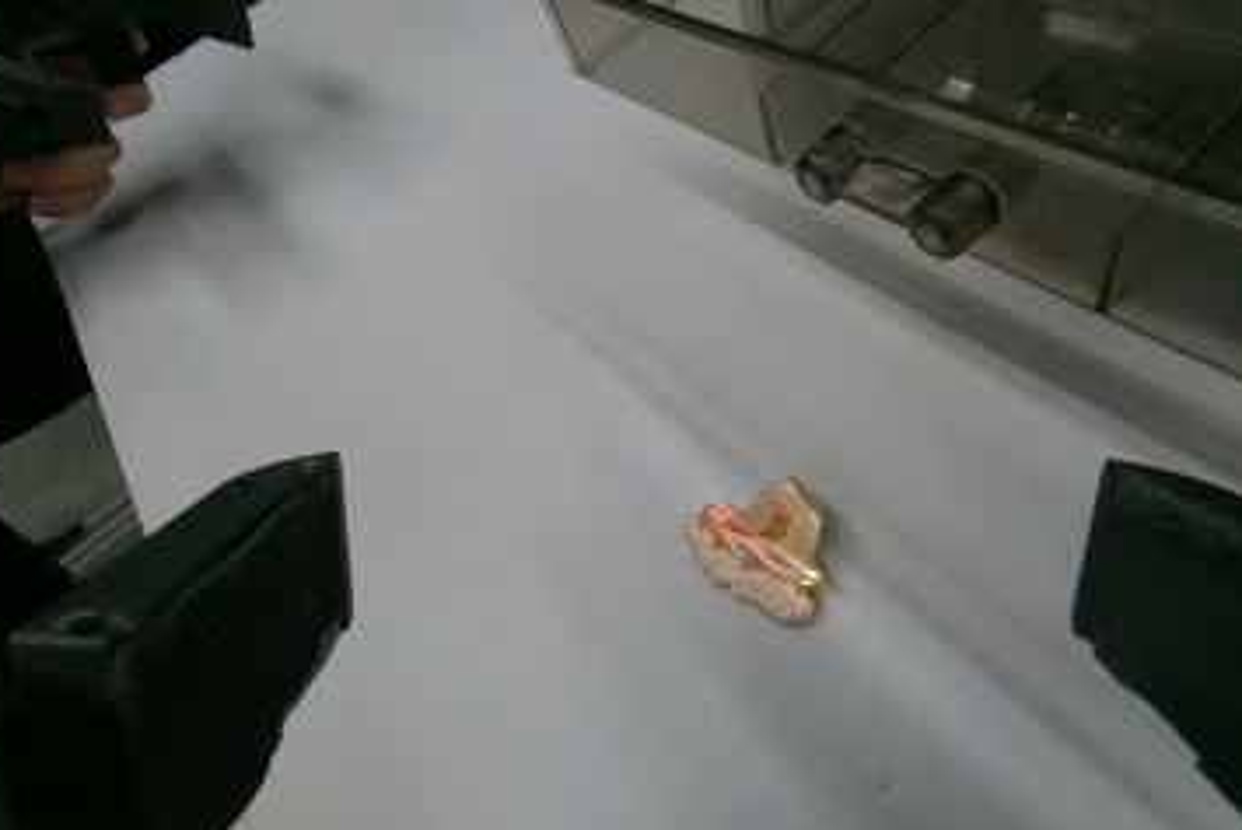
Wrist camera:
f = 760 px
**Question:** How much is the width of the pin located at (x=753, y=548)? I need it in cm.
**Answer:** Probably around 2.7 cm.

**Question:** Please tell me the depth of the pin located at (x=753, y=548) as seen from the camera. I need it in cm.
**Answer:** That's 18.4 cm.

